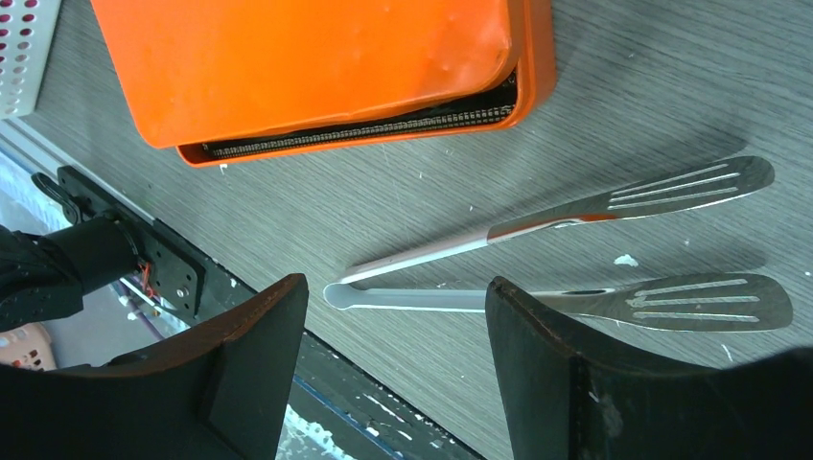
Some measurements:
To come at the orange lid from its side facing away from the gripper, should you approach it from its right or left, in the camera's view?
Left
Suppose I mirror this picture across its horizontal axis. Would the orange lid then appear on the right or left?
Left
